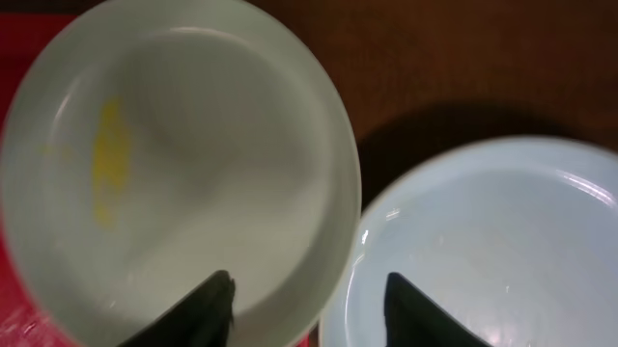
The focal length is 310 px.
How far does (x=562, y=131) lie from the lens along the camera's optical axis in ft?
0.555

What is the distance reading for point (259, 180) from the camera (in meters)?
0.164

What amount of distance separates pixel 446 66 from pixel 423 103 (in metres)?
0.024

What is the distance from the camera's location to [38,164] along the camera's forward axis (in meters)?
0.173

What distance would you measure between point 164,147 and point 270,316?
107 millimetres

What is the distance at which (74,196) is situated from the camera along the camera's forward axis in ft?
0.578

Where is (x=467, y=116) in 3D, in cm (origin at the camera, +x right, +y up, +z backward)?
(9.0, 3.1, -17.3)

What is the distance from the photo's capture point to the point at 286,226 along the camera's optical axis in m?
0.166

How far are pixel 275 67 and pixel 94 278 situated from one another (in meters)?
0.156

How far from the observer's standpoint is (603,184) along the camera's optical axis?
16.1 cm

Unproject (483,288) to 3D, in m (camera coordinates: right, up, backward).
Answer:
(0.096, -0.063, -0.169)

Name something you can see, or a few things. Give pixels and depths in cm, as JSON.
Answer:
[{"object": "pale blue plate", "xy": [483, 241], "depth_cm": 16.9}, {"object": "mint green plate", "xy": [183, 164], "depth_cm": 16.9}]

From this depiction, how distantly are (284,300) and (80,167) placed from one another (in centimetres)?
13.6

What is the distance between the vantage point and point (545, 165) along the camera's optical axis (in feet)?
0.536

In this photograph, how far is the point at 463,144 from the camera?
0.566 ft
